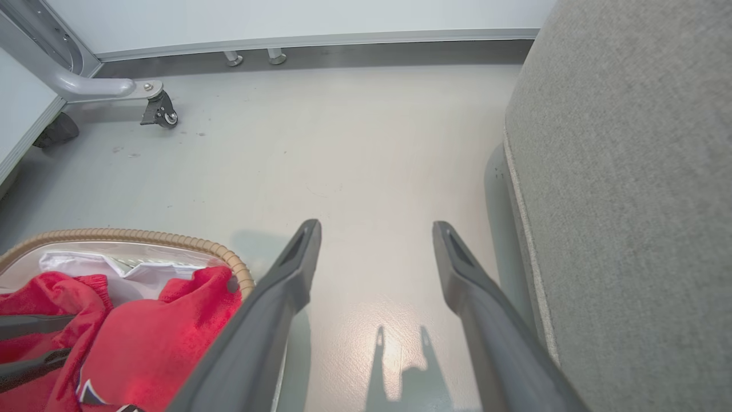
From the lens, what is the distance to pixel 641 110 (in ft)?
0.439

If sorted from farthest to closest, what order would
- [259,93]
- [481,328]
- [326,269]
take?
[259,93] → [326,269] → [481,328]

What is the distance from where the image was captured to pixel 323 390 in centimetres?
30.7

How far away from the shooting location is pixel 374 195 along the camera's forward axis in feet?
1.386

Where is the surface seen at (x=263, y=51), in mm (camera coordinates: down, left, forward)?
(-355, 237, 646)

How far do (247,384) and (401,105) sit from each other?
0.515 meters

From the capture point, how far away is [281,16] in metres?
0.486

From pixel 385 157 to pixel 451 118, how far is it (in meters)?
0.138

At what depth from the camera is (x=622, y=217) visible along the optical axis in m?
0.142

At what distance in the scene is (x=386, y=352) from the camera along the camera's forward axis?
32.0cm

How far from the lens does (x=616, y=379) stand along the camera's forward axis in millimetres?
141

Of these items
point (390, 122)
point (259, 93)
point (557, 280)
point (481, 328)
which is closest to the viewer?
point (481, 328)

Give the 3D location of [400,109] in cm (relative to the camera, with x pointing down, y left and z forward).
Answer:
(-17.1, -6.3, 50.7)

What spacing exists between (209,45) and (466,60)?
0.511 meters

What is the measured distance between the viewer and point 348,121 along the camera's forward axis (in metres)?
0.506

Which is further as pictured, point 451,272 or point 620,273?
point 620,273

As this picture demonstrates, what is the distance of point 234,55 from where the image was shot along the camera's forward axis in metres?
0.609

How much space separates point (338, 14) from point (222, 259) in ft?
1.476

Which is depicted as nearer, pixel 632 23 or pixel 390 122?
pixel 632 23

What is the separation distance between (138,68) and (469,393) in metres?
0.932

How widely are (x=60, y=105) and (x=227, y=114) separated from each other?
0.310 metres

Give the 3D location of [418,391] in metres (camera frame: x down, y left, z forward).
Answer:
(0.201, -0.057, 0.298)

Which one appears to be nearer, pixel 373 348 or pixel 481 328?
pixel 481 328
